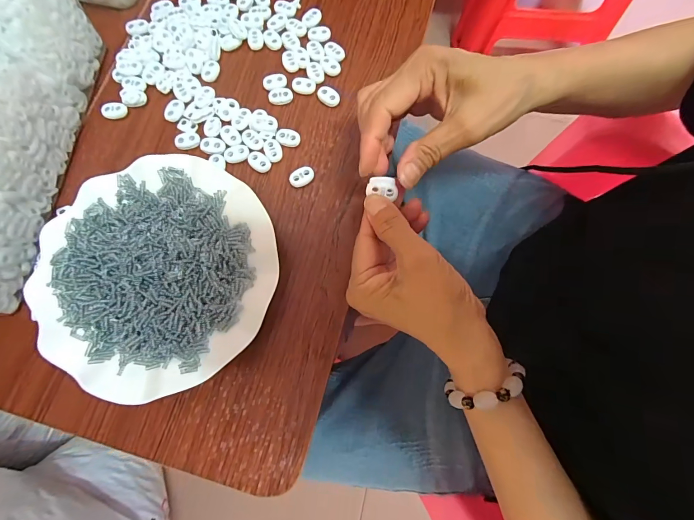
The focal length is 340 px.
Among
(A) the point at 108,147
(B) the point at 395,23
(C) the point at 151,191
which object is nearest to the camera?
(C) the point at 151,191

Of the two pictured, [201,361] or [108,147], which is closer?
[201,361]

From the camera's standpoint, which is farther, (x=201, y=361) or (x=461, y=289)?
(x=201, y=361)

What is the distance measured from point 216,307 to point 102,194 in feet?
0.45

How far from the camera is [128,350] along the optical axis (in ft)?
0.83

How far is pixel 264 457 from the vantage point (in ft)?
0.84

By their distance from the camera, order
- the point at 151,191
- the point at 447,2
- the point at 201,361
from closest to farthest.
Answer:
1. the point at 201,361
2. the point at 151,191
3. the point at 447,2

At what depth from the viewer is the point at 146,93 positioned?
1.075 ft

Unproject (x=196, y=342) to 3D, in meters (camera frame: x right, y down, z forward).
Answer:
(-0.113, 0.062, 0.256)

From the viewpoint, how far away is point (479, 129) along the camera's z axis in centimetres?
22.4

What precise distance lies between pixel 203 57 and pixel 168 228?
17.8 cm

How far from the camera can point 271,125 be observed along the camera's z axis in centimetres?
31.0

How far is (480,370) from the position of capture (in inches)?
8.29

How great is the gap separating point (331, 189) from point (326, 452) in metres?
0.28

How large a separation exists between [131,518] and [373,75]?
29.00 inches

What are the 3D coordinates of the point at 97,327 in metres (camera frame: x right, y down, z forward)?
(-0.186, 0.050, 0.254)

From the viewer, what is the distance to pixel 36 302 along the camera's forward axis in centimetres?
25.9

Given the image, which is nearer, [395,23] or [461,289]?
[461,289]

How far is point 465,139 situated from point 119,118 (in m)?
0.31

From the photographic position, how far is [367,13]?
0.35m

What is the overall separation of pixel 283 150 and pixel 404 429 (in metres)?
0.31

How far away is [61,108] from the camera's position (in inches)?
11.73

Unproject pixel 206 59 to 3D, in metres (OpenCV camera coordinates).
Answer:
(-0.136, -0.194, 0.330)
